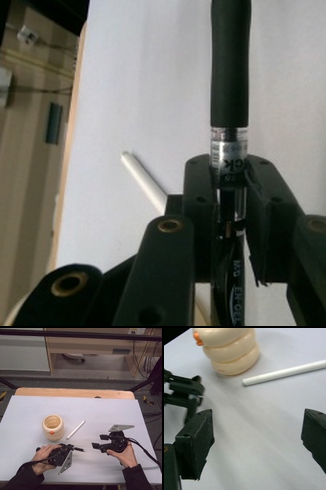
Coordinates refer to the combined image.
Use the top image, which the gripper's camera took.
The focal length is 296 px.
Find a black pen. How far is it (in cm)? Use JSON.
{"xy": [228, 87], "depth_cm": 8.7}
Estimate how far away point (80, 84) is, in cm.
46.5
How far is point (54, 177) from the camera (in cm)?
140.5
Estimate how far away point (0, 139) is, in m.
1.269
